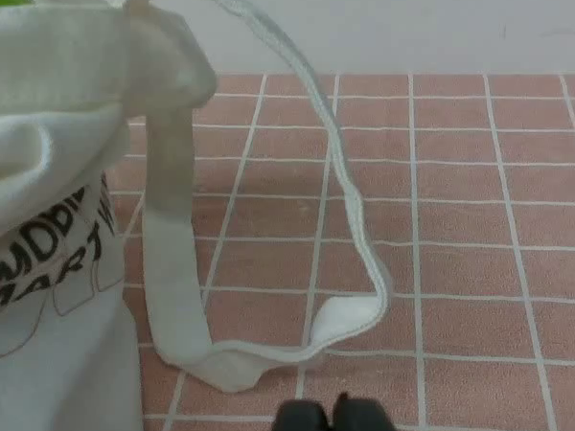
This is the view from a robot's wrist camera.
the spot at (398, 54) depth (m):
0.58
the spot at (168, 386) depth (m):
0.36
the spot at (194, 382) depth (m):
0.36
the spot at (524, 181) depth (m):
0.48
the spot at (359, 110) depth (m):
0.55
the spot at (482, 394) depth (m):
0.35
